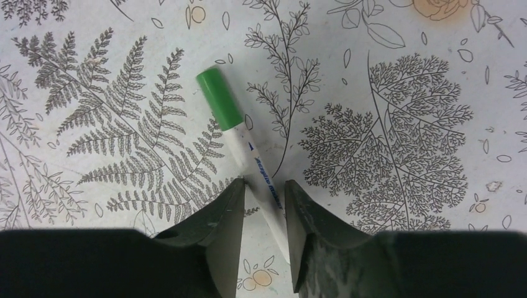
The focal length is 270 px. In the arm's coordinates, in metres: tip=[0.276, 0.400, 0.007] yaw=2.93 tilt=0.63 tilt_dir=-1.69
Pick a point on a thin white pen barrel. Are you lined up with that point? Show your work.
Thin white pen barrel: pixel (238, 139)
Spot straight below the gripper: (264, 185)
Offset right in the picture ≈ -0.013 m
Offset up in the picture ≈ 0.026 m
Picture right, in the arm's axes = (cos(yaw), sin(yaw)) = (cos(2.93), sin(2.93)) = (-0.978, 0.210)
Picture up, in the arm's axes = (-sin(yaw), cos(yaw)) = (-0.210, -0.978)
Move = offset right · picture right + offset up · picture up = -0.013 · (-0.978, 0.210) + 0.026 · (-0.210, -0.978) = (0.007, -0.028) m
Goal = tip + move = (0.276, 0.400) + (0.007, -0.028) = (0.283, 0.372) m
Length of the move = √(0.007² + (-0.028)²) = 0.029 m
Lined up (within 0.02 m)? 0.029 ≥ 0.02, so no
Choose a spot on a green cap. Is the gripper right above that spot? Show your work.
Green cap: pixel (211, 81)
Spot straight below the gripper: (264, 185)
Offset right in the picture ≈ -0.025 m
Offset up in the picture ≈ 0.056 m
Picture right, in the arm's axes = (cos(yaw), sin(yaw)) = (cos(2.93), sin(2.93)) = (-0.978, 0.210)
Picture up, in the arm's axes = (-sin(yaw), cos(yaw)) = (-0.210, -0.978)
Move = offset right · picture right + offset up · picture up = -0.025 · (-0.978, 0.210) + 0.056 · (-0.210, -0.978) = (0.013, -0.060) m
Goal = tip + move = (0.276, 0.400) + (0.013, -0.060) = (0.289, 0.340) m
Length of the move = √(0.013² + (-0.060)²) = 0.061 m
Lined up (within 0.02 m)? 0.061 ≥ 0.02, so no
